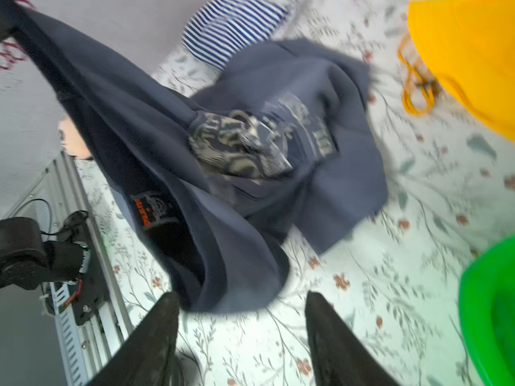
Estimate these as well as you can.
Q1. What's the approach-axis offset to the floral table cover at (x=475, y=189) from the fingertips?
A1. 14.8 cm

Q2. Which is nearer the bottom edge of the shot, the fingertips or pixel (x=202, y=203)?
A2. The fingertips

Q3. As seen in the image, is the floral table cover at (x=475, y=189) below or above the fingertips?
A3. Above

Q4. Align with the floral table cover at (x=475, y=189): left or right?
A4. Right

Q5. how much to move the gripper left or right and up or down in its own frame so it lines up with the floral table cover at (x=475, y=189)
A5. 25.1 cm to the right, 3.6 cm down

